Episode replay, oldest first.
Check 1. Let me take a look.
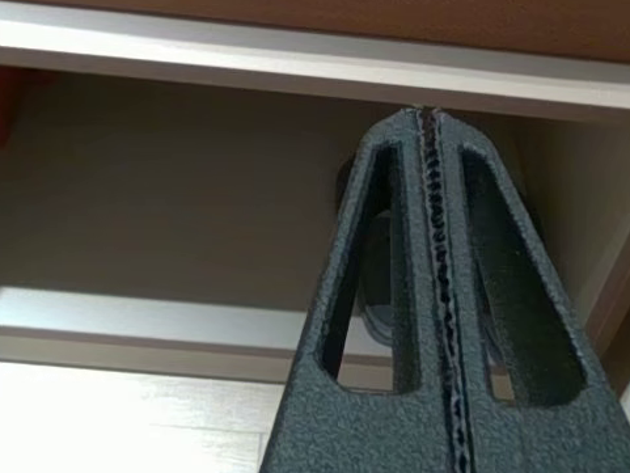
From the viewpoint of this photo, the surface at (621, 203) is 74 cm away.
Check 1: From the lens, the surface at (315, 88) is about 63 cm away.
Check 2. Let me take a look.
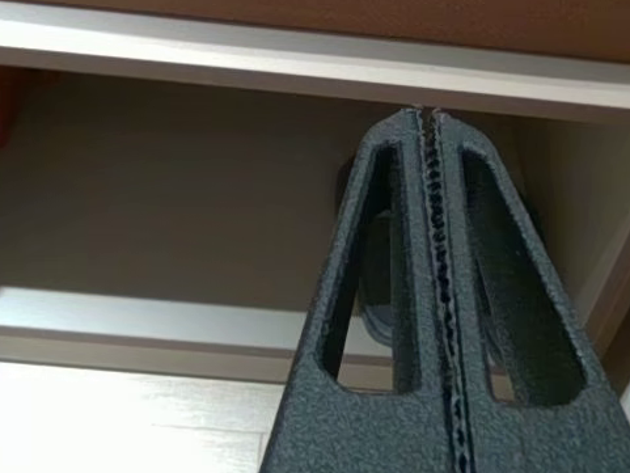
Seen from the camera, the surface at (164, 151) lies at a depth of 106 cm.
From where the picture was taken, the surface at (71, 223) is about 97 cm away.
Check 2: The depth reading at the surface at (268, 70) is 62 cm.
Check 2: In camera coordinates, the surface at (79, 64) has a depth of 63 cm.
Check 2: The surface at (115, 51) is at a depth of 62 cm.
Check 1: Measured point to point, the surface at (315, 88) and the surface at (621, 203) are 31 cm apart.
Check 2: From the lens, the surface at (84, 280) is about 92 cm away.
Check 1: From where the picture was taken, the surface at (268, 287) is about 94 cm away.
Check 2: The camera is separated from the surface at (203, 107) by 111 cm.
